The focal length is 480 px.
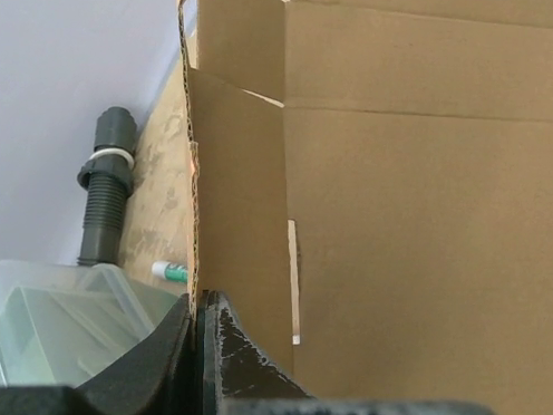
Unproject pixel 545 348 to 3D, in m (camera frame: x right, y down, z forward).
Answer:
(0.144, 0.076, 0.270)

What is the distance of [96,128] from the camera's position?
612 mm

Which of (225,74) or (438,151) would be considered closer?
(225,74)

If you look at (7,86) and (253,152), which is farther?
(7,86)

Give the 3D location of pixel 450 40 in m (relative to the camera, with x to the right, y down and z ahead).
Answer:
(0.102, -0.098, 0.296)

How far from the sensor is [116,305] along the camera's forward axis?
38.1 cm

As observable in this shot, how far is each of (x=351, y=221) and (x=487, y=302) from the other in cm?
8.8

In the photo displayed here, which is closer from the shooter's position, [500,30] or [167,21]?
[500,30]

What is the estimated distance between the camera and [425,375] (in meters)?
0.247

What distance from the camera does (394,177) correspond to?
0.898ft

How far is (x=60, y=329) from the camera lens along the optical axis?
32.4cm

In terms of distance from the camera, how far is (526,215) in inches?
11.51

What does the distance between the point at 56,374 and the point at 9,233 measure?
376 millimetres

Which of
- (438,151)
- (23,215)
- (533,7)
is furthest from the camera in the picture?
(23,215)

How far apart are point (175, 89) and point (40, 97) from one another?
0.549ft

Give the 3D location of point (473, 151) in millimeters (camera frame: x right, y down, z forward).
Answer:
(113, -32, 290)

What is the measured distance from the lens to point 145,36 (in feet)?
2.083

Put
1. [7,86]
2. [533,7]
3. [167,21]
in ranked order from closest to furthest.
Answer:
1. [533,7]
2. [7,86]
3. [167,21]

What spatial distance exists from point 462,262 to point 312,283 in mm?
88

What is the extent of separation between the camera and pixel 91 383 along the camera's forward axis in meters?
0.076

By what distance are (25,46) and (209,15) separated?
1.271 feet

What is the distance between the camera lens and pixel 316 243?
0.257m

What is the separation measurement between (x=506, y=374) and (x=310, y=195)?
0.138 meters
